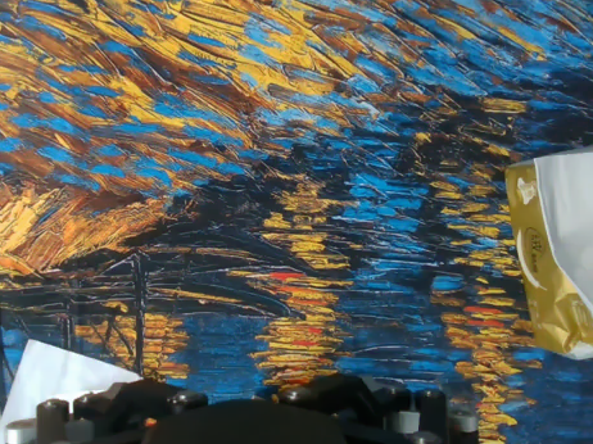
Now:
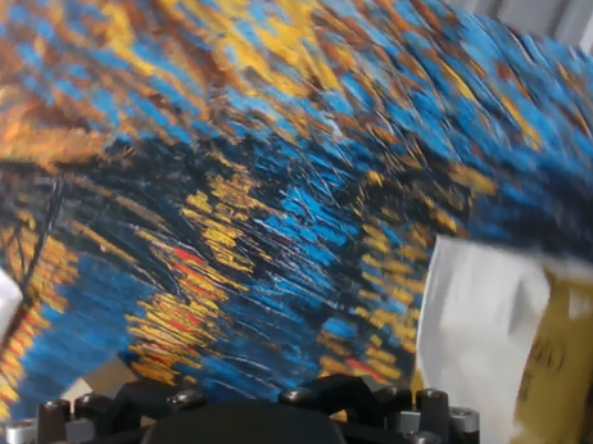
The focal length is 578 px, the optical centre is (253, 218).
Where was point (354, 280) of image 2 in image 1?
[443, 234]
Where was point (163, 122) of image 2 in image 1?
[212, 164]
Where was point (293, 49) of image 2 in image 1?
[303, 53]
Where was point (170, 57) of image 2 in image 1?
[193, 103]
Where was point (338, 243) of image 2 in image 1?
[415, 207]
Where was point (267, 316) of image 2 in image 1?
[379, 299]
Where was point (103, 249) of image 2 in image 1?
[202, 303]
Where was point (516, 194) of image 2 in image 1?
[543, 104]
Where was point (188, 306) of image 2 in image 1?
[304, 320]
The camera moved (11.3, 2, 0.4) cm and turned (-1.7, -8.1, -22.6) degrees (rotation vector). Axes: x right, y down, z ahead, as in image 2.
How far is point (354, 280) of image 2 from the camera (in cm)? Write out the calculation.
In image 1: (443, 234)
Lens distortion: small
Without the rotation = (443, 234) rotated by (1.7, 8.1, 22.6) degrees = (517, 310)
Disparity in x = 517 - 354 = 163 px
Pixels from centre = 517 - 253 = 264 px
Depth = (focal length × move right - pixels from centre × move ahead) / disparity = (578 × 11.3 - 264 × 0.4) / 163 = (6531.4 - 105.6) / 163 = 6425.8 / 163 = 39.4 cm
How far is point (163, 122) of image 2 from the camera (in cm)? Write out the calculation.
In image 1: (212, 164)
Lens distortion: small
Without the rotation = (212, 164) rotated by (1.7, 8.1, 22.6) degrees = (319, 151)
Disparity in x = 319 - 163 = 156 px
Pixels from centre = 319 - 253 = 66 px
Depth = (focal length × move right - pixels from centre × move ahead) / disparity = (578 × 11.3 - 66 × 0.4) / 156 = (6531.4 - 26.4) / 156 = 6505 / 156 = 41.7 cm
